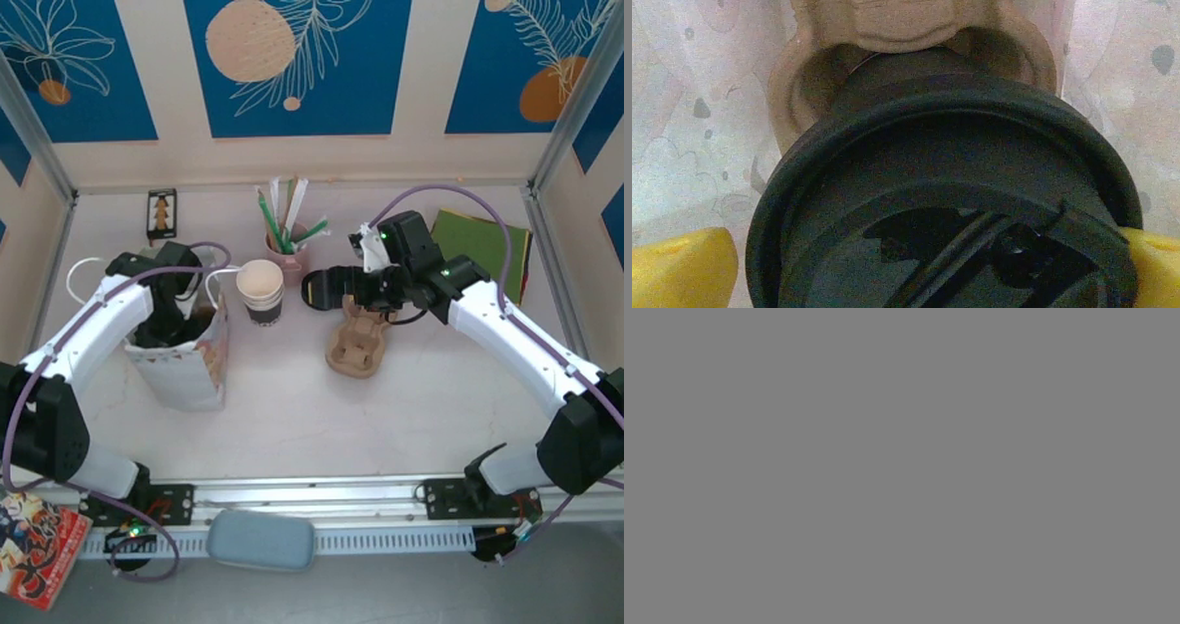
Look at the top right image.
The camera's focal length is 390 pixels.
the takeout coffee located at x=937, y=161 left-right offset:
0.4 cm right.
